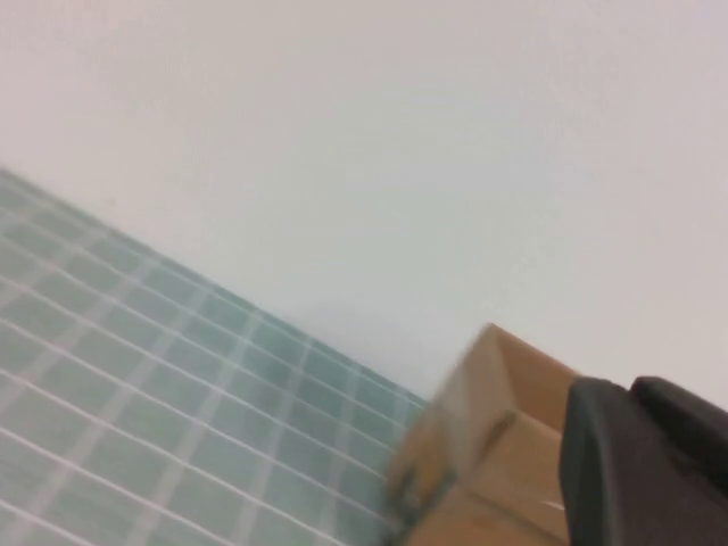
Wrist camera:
Q: How far away from the viewer does pixel (383, 232) sit?
(1) 59.1 centimeters
(2) 30.0 centimeters
(3) 116.4 centimeters
(4) 15.2 centimeters
A: 1
Q: From this vantage point, how far off is pixel (327, 114)?
(1) 14.8 centimeters
(2) 109.3 centimeters
(3) 28.8 centimeters
(4) 56.1 centimeters
A: 4
Q: Which one is deeper in the image, pixel (82, 187) or pixel (655, 438)?
(1) pixel (82, 187)
(2) pixel (655, 438)
A: 1
Q: Camera-to-pixel (191, 170) range?
(1) 40.6 centimeters
(2) 58.4 centimeters
A: 2
Q: Depth of pixel (609, 196) from the viewer?
(1) 57.2 centimeters
(2) 29.9 centimeters
(3) 15.6 centimeters
(4) 8.2 centimeters
A: 1
Q: How far off is pixel (714, 43) from whoever took this picture?
(1) 52.6 centimeters
(2) 30.7 centimeters
A: 1
Q: Roughly how far is pixel (191, 170) from pixel (82, 187) in the actual scene?
(1) 9.7 centimeters
(2) 6.6 centimeters
A: 1
